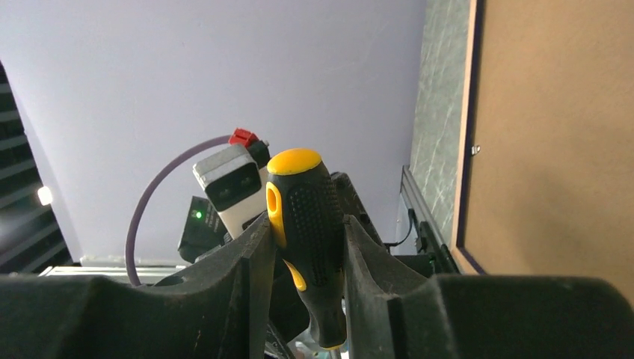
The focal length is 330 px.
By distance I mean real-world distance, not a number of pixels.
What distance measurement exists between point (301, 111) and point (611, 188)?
556 millimetres

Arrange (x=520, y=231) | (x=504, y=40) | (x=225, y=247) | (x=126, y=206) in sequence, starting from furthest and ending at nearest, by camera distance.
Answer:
(x=126, y=206), (x=504, y=40), (x=520, y=231), (x=225, y=247)

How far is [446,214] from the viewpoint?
18.06 inches

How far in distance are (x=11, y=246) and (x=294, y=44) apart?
2530mm

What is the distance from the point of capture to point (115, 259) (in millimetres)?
879

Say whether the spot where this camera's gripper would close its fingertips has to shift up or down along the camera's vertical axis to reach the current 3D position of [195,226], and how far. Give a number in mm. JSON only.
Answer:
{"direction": "down", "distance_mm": 28}

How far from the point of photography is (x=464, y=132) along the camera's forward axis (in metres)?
0.346

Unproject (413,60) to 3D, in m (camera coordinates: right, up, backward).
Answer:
(0.172, 0.223, -0.612)

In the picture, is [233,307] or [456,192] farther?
[456,192]

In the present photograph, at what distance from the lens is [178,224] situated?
810 millimetres

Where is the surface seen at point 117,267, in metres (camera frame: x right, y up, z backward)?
(-0.564, -0.245, -0.881)

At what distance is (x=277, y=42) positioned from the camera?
2.023 feet

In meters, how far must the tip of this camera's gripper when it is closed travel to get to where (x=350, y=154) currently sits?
0.567

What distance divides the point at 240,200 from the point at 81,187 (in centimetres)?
74.4

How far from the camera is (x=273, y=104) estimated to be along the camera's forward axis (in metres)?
0.668

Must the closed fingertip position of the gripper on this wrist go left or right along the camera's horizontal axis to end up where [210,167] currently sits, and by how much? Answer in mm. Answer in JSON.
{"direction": "left", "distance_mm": 75}

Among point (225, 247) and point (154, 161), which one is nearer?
point (225, 247)

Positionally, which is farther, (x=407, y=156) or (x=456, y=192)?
(x=407, y=156)

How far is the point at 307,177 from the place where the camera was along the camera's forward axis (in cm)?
12.2

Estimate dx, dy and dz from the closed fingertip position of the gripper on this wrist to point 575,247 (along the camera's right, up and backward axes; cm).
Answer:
(16.2, -2.4, -4.9)

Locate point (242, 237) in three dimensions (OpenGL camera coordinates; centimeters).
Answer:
(-2.7, -2.0, -10.8)

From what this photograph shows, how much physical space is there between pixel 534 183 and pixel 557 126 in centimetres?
4.7

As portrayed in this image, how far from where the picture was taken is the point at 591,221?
0.186m

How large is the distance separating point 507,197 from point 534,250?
0.054 metres

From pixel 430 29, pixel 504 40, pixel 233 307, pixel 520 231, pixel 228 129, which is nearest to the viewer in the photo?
pixel 233 307

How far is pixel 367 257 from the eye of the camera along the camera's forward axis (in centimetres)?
9.1

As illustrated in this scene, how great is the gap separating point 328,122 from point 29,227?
2.573 metres
